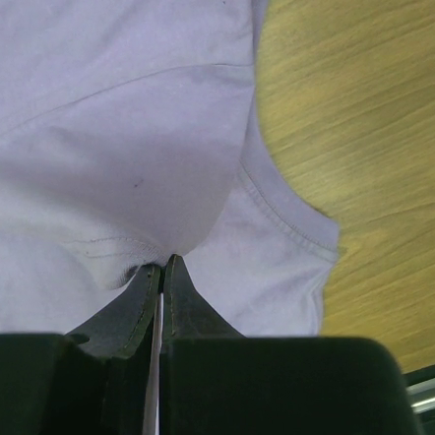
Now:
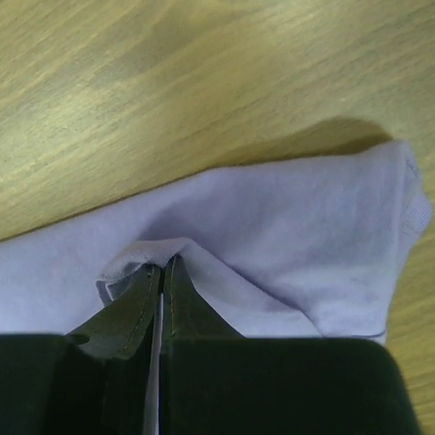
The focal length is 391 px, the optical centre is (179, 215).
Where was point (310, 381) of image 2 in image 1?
on the gripper
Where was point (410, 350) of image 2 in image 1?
[282, 110]
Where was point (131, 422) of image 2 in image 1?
on the gripper
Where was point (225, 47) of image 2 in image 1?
out of view
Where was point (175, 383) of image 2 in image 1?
on the gripper
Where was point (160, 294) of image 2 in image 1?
on the gripper
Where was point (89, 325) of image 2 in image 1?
on the gripper
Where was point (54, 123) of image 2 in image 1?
out of view
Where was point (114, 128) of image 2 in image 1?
out of view
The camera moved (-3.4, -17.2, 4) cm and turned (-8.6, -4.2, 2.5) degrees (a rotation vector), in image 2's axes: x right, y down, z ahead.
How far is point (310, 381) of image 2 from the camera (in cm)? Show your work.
Match in image 1: it moves with the camera, so can't triangulate
Depth by eye ≈ 3.1 cm
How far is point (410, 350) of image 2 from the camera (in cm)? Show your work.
Match in image 1: (282, 110)
Lens distortion: small
Corrected for the turn = (282, 110) rotated by (8.6, 4.2, -2.5) degrees = (314, 35)
Disparity in y = 35 - 350 = -315 px
Pixels from centre = 35 - 215 = -180 px
Depth = (focal length * move down - pixels from centre * move ahead) / disparity = (391 * (-17.2) - (-180) * 4) / (-315) = (-6725.2 - (-720)) / (-315) = -6005.2 / (-315) = 19.1 cm
